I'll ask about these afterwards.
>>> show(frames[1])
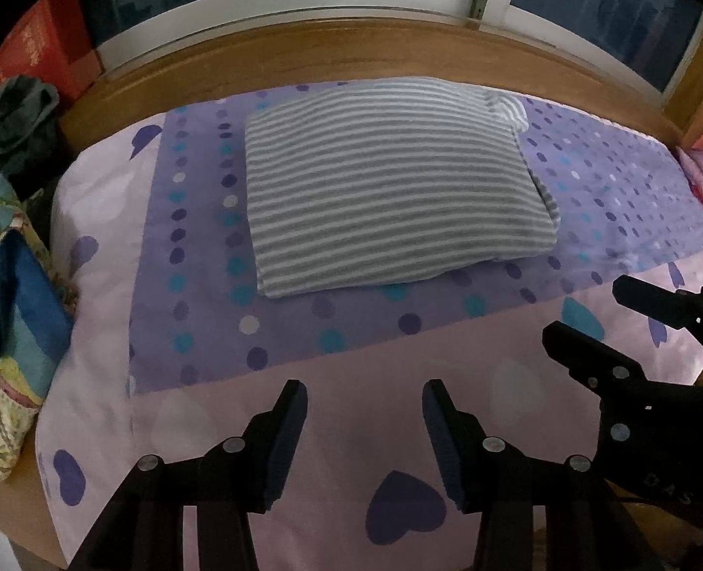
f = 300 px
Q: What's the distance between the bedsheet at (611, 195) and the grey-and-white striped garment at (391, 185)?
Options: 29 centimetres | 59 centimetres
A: 29 centimetres
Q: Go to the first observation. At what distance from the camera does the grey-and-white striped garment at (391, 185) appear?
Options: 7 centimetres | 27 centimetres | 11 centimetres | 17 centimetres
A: 17 centimetres
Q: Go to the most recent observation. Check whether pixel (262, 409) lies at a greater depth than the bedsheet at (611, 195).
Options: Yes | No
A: No
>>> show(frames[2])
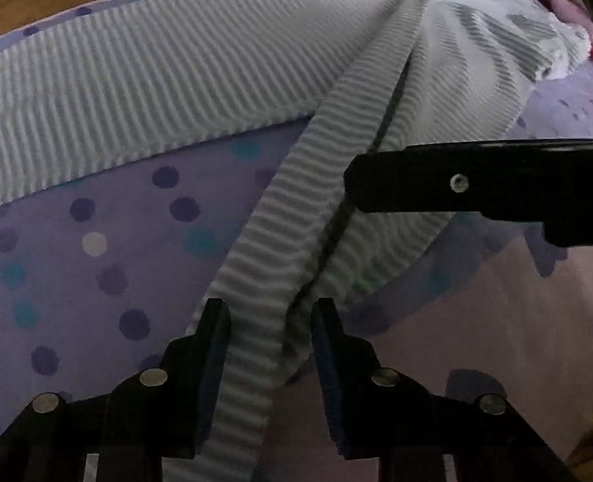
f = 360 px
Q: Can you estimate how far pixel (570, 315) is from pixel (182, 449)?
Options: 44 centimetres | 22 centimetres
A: 22 centimetres
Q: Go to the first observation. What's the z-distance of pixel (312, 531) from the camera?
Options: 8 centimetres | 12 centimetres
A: 12 centimetres
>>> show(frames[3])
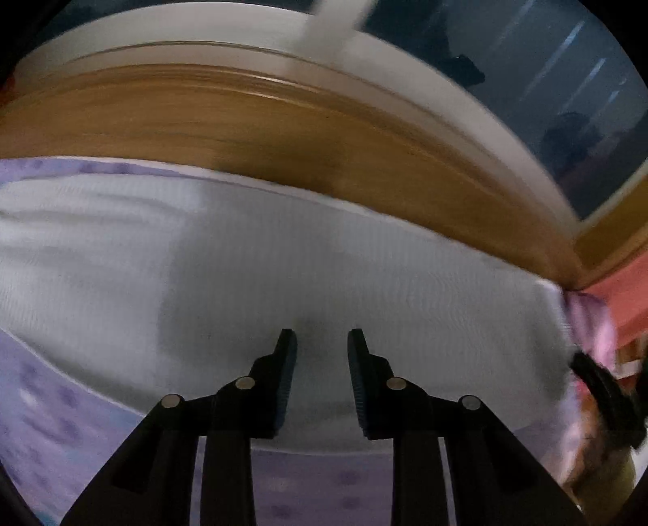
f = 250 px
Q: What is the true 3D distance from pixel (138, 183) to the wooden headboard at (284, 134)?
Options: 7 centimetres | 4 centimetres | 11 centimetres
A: 11 centimetres
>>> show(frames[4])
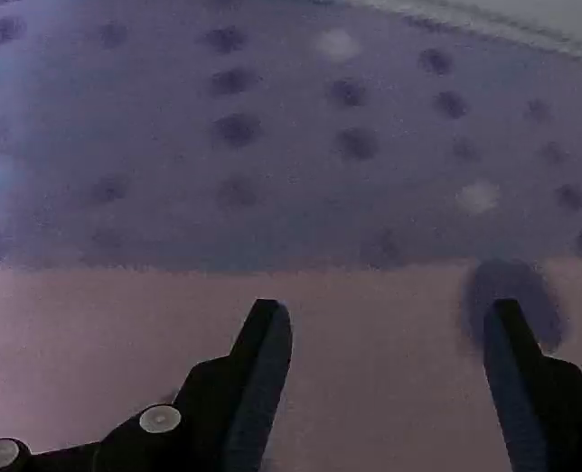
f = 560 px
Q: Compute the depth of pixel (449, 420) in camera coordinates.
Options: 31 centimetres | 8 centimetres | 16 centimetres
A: 16 centimetres
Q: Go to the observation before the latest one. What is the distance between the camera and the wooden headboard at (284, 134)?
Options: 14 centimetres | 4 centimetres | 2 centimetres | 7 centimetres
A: 14 centimetres
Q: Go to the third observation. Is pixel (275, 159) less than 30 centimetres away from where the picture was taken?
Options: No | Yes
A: Yes
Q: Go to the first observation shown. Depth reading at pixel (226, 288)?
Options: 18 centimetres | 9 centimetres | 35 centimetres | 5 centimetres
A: 18 centimetres
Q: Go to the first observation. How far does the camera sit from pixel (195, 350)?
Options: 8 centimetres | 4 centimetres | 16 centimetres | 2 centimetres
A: 16 centimetres
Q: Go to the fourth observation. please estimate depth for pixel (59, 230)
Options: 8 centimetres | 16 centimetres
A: 16 centimetres
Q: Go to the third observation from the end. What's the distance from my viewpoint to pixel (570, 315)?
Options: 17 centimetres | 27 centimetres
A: 17 centimetres
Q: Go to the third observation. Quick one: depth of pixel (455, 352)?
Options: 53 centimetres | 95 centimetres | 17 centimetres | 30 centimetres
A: 17 centimetres
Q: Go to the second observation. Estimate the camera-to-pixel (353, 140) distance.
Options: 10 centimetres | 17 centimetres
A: 17 centimetres
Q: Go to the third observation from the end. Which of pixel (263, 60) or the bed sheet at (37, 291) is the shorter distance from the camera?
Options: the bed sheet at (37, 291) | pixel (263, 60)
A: the bed sheet at (37, 291)
